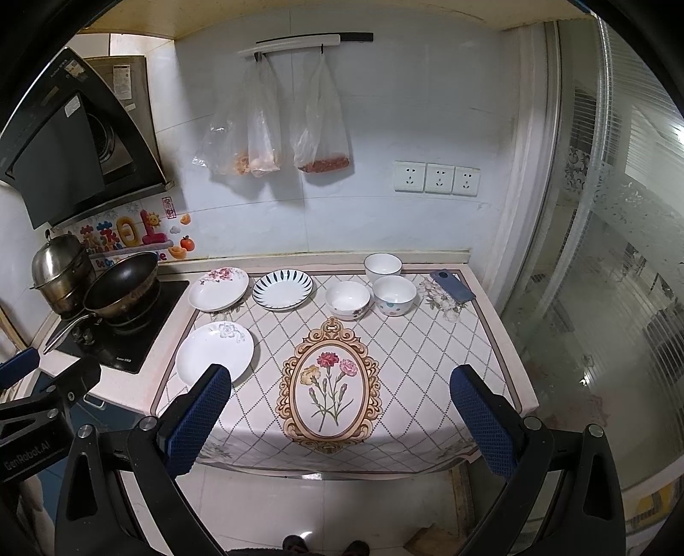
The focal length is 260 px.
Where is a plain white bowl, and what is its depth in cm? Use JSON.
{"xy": [347, 300], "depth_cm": 68.8}
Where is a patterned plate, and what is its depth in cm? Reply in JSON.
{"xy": [281, 290], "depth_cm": 75.8}
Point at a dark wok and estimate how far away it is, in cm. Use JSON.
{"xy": [124, 282], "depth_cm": 70.1}
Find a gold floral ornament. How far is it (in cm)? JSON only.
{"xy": [328, 400], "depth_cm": 48.9}
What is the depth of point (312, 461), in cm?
51.5
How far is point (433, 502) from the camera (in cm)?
81.4
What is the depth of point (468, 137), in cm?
57.0
